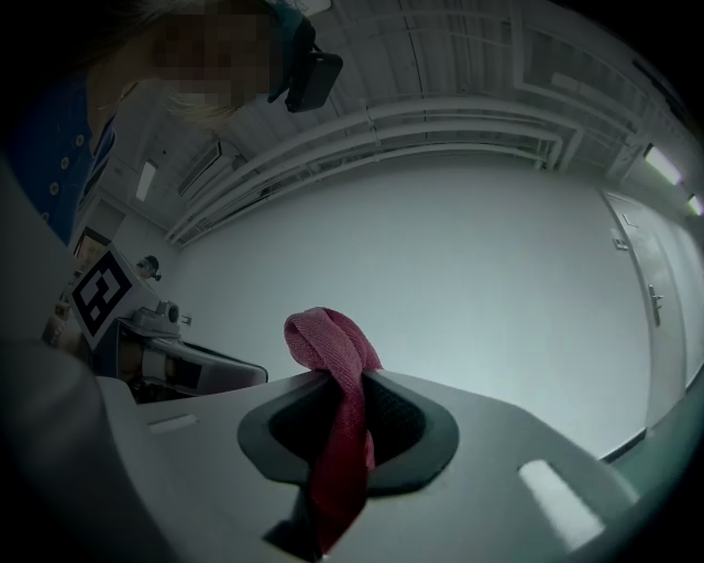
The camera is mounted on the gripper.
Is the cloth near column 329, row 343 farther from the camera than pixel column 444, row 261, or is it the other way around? pixel column 444, row 261
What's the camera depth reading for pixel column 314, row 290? about 114.3 centimeters
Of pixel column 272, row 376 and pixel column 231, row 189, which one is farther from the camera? pixel column 231, row 189
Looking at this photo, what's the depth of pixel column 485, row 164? about 102.9 centimeters
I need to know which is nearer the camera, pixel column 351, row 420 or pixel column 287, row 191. pixel column 351, row 420
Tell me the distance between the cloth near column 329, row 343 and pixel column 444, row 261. about 98.3 centimeters
